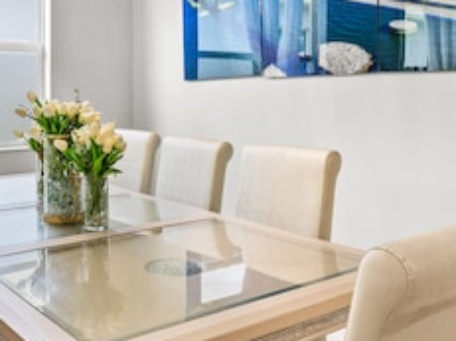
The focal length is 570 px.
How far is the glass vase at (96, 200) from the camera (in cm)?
193.4
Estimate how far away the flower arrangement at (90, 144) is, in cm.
188.1
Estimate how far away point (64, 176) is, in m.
2.002
